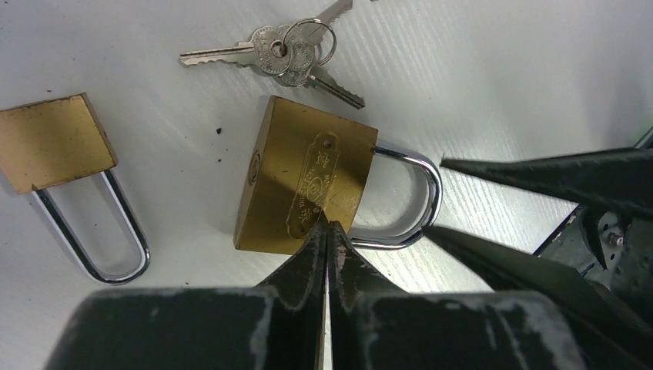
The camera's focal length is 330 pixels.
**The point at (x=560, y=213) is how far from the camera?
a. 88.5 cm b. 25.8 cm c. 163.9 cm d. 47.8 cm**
b.

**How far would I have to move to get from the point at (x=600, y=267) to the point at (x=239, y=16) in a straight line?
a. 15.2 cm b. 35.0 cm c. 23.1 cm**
b.

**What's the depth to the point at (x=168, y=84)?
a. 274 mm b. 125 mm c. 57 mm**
b.

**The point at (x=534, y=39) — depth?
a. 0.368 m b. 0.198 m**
b.

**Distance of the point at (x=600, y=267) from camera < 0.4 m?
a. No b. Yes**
b.

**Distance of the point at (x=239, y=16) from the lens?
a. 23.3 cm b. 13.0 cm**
b.

